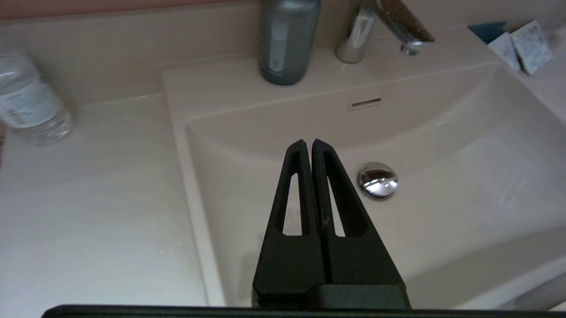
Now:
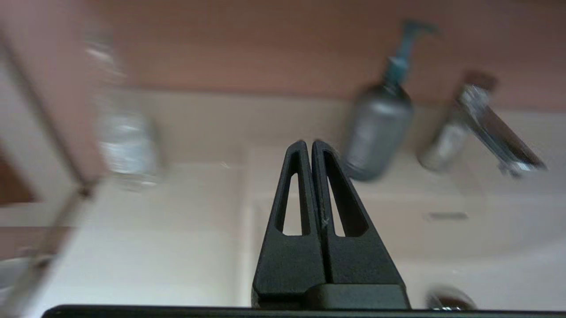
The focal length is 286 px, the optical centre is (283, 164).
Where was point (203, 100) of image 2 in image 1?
[90, 24]
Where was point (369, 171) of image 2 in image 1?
[292, 75]
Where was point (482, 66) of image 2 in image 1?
out of view
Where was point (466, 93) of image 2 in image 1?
out of view
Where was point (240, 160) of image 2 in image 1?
[157, 88]
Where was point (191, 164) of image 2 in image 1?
[103, 102]
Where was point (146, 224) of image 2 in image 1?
[74, 176]
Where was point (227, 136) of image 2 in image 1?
[134, 63]
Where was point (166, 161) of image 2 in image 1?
[71, 105]
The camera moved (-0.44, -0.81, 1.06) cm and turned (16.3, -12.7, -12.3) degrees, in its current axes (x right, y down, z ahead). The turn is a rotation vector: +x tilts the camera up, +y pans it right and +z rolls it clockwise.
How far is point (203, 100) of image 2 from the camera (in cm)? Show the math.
Same point in image 1: (90, 24)
Lens distortion: small
Corrected for the turn = (90, 24) rotated by (-16.3, 12.7, 12.3) degrees = (203, 99)
Shift in y = 99 - 100 = -1 px, too small to triangulate
Estimated depth ≈ 42.0 cm
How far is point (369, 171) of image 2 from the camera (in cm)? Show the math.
Same point in image 1: (292, 75)
Lens distortion: small
Corrected for the turn = (292, 75) rotated by (-16.3, 12.7, 12.3) degrees = (365, 168)
Shift in x = 365 - 369 = -4 px, too small to triangulate
Estimated depth ≈ 41.2 cm
